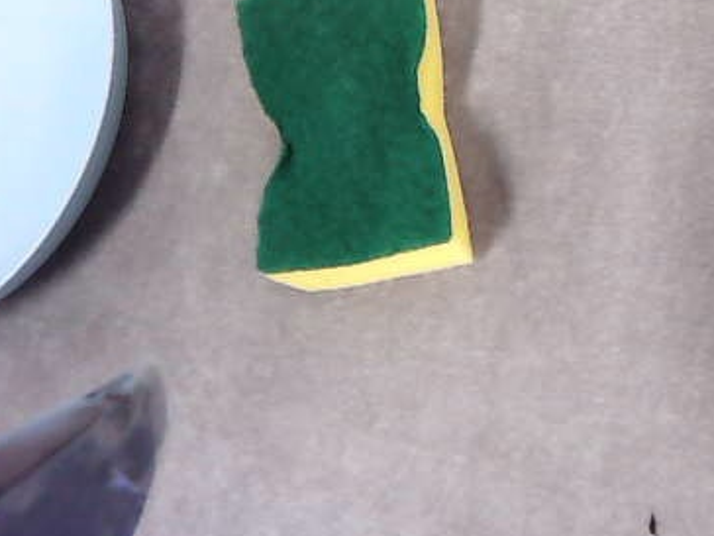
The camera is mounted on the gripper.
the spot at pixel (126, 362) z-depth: 0.340 m
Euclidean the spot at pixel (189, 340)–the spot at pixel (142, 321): 0.022 m
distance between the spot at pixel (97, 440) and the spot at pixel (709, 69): 0.232 m
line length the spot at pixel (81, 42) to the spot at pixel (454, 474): 0.225 m
